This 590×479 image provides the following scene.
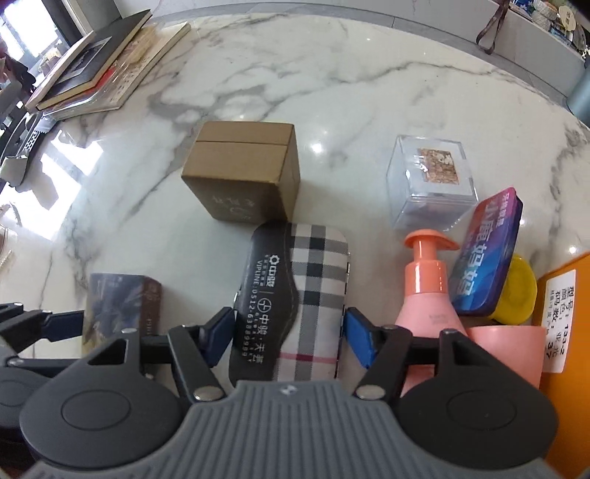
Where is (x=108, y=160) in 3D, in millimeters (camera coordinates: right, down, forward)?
(-231, -111, 262)

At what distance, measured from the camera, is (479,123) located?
0.206m

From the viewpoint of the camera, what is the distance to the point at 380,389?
5.9cm

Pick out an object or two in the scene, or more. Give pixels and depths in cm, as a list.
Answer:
- pink pump bottle (424,291): 13.6 cm
- plaid case (295,294): 13.6 cm

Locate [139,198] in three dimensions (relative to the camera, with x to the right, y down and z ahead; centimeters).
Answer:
(-15.2, -5.2, 23.0)

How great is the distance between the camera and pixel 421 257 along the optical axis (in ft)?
0.484

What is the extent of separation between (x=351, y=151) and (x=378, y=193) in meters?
0.045

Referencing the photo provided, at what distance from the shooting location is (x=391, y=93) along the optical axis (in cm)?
23.1

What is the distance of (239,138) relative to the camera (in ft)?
0.474

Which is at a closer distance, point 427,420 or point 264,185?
point 427,420

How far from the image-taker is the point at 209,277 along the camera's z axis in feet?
0.622

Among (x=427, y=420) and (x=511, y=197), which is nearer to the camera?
(x=427, y=420)

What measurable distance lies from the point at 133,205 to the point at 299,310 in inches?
7.89

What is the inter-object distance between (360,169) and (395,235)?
60 millimetres

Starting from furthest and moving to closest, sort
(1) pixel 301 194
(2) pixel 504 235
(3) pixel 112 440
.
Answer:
(1) pixel 301 194
(2) pixel 504 235
(3) pixel 112 440

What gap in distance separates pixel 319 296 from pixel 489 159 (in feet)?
0.653

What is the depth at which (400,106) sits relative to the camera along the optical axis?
8.78 inches

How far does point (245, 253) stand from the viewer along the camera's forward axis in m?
0.192
